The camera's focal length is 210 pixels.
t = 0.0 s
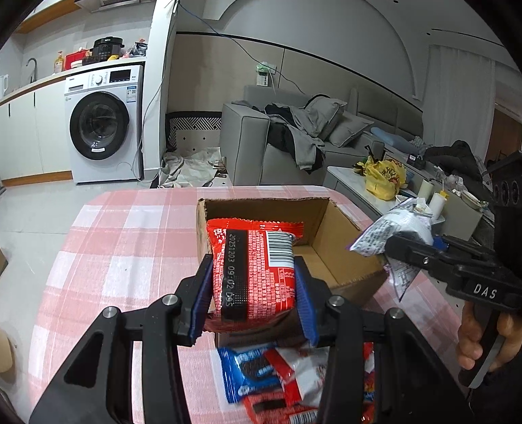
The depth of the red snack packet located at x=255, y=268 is twelve centimetres.
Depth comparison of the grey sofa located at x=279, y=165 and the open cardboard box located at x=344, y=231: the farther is the grey sofa.
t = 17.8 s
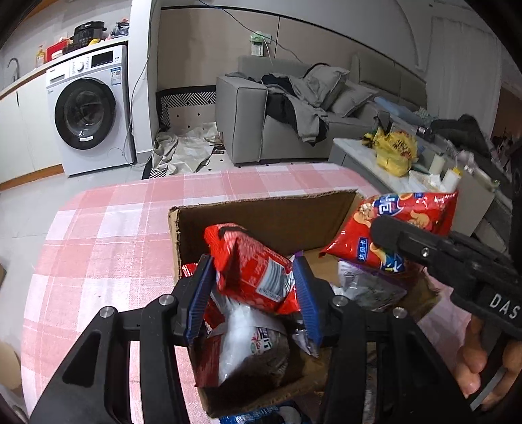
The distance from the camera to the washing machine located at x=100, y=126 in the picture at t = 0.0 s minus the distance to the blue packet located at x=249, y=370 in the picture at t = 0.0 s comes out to one hundred twenty centimetres.
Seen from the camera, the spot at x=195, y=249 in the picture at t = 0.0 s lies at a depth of forty-three centimetres.
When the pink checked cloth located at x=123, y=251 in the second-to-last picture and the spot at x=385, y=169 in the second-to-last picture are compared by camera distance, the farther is the spot at x=385, y=169 in the second-to-last picture.
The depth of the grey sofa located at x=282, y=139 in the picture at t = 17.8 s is one hundred fifty-nine centimetres.
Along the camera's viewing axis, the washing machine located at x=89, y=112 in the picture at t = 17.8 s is one hundred seventeen centimetres out.
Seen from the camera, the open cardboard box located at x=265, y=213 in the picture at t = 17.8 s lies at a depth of twenty-six centimetres.
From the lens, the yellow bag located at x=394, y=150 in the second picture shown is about one hundred centimetres away.
